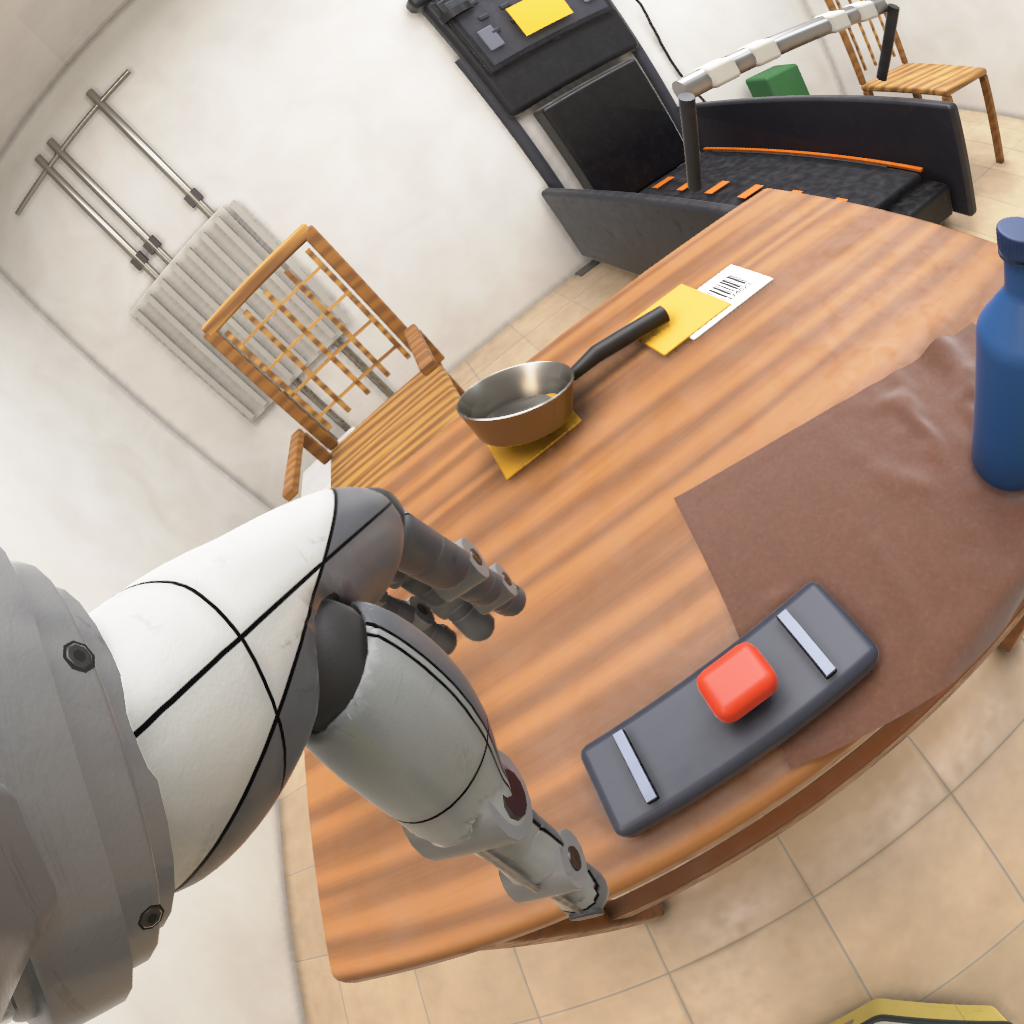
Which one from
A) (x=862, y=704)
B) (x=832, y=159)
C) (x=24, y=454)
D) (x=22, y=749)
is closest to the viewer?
(x=22, y=749)

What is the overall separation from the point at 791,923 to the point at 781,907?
0.038 metres

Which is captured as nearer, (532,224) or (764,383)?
(764,383)

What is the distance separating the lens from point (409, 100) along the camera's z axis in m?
1.839

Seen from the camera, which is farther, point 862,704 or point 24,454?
point 24,454

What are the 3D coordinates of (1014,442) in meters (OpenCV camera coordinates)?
(0.302, -0.042, 0.208)

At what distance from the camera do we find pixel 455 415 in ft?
4.344

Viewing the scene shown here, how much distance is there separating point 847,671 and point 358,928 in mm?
420

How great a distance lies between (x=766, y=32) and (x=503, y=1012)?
433.8 centimetres

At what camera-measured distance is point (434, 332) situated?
2.551 meters

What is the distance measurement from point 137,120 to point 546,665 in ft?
9.103

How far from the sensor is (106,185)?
5.149 feet

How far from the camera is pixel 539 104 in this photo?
6.545ft

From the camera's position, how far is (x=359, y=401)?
2639mm

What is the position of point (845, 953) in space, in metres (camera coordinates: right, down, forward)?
(0.558, 0.739, 0.521)

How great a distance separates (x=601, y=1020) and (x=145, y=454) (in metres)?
2.688

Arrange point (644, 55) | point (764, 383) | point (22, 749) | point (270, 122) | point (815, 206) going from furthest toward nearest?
point (644, 55) > point (270, 122) > point (815, 206) > point (764, 383) > point (22, 749)

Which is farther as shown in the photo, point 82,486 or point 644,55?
point 644,55

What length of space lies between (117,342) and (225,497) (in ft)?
3.350

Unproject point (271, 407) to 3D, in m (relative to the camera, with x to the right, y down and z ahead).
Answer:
(-1.256, -0.546, 2.498)

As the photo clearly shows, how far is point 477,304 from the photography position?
8.302 feet

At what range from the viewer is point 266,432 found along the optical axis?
256.4cm

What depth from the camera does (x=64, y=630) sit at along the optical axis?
0.135 ft
